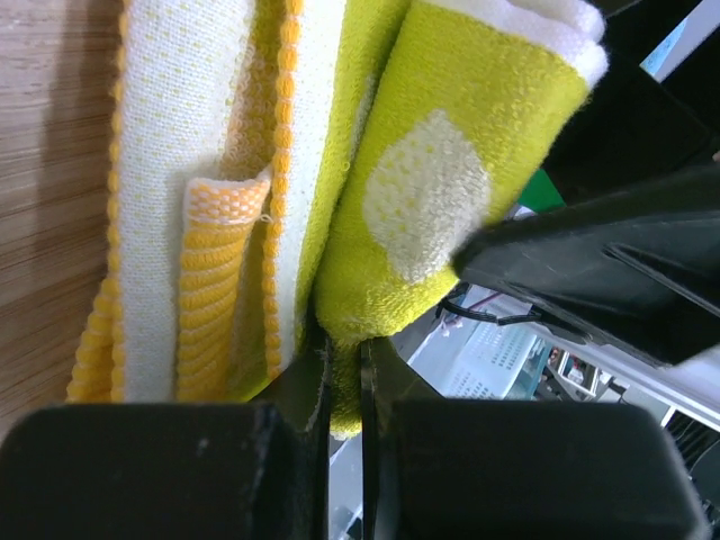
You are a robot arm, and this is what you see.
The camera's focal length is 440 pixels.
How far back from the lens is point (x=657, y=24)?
14.8 cm

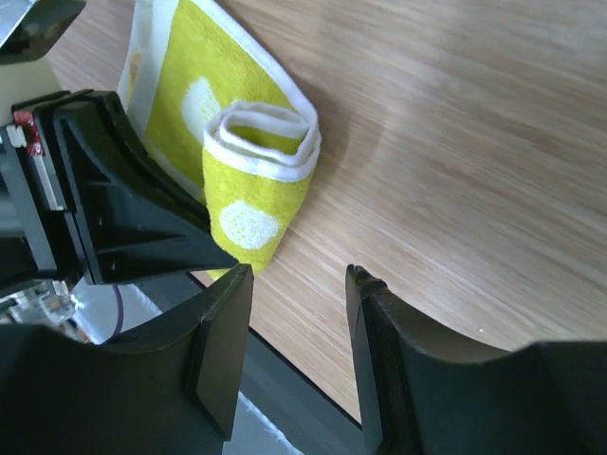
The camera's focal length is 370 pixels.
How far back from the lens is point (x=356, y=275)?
13.1 cm

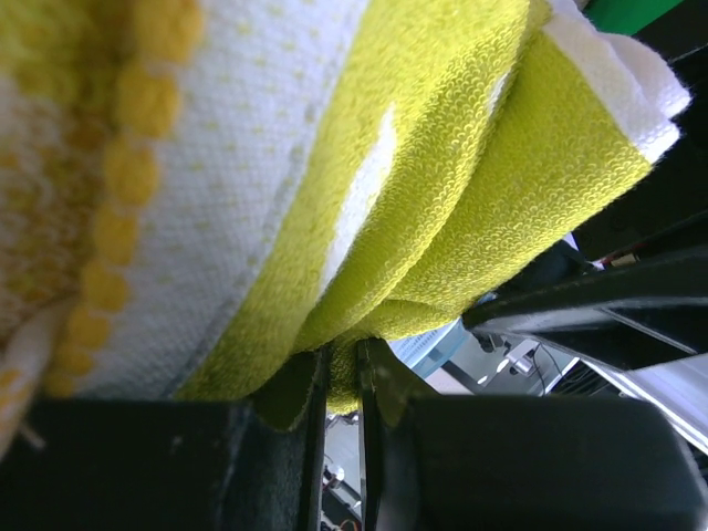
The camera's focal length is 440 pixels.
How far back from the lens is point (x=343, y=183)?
8.0 cm

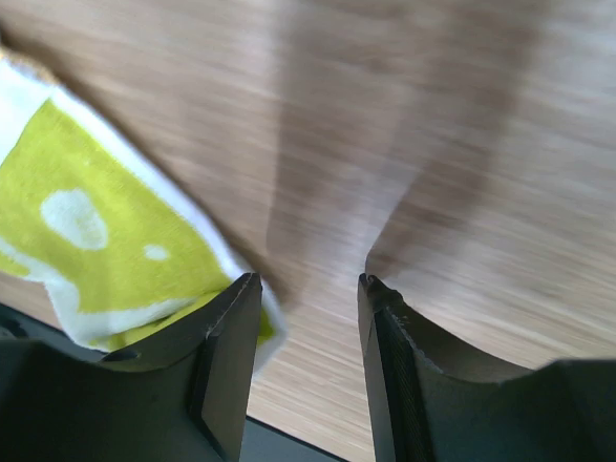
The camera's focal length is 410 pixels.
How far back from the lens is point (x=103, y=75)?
13.3 cm

